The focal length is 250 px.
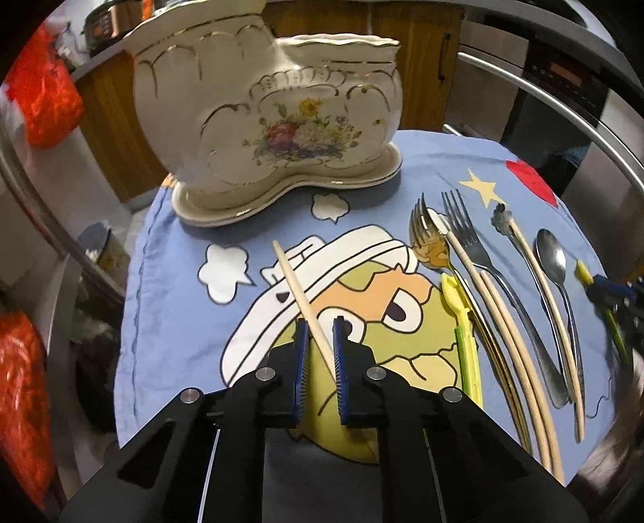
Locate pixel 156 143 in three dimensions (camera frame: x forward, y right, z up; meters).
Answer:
(0.105, -0.094, 0.070)

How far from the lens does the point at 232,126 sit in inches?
4.13

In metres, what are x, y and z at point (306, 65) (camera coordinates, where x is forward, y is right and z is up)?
(0.102, -0.009, 0.109)

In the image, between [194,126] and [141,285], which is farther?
[141,285]

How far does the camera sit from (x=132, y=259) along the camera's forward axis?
14.9cm

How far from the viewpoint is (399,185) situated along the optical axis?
0.639 ft

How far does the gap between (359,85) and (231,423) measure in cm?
15.8

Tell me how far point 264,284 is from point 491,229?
0.181m

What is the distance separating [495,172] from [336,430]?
0.286 m

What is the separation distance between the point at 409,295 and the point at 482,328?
0.166 ft

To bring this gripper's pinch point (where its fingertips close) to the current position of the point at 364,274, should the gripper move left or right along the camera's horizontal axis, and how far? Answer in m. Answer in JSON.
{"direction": "right", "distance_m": 0.025}

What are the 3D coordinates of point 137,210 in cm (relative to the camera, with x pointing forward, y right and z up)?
(96.0, -91.9, 27.5)

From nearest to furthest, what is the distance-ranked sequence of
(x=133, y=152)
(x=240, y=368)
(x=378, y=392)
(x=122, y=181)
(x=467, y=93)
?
(x=378, y=392) → (x=240, y=368) → (x=467, y=93) → (x=133, y=152) → (x=122, y=181)

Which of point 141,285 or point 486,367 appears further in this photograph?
point 141,285

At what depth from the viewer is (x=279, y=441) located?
0.096m

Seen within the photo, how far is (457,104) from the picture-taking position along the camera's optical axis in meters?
0.475

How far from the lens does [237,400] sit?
64 millimetres

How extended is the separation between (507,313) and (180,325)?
20.5cm

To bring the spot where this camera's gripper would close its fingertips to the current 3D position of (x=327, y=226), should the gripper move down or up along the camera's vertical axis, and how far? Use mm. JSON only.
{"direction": "up", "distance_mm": 62}

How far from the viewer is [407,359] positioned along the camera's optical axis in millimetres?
119

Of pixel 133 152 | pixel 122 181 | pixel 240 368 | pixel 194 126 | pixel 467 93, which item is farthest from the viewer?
pixel 122 181

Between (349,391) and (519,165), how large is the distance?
34.0 cm

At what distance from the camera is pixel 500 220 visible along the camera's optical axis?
17.2cm

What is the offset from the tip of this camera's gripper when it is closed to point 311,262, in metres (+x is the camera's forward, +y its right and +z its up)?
(0.024, -0.007, 0.037)

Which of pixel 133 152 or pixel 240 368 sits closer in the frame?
pixel 240 368

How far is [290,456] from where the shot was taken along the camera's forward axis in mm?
92

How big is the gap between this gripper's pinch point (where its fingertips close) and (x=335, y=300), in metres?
0.020
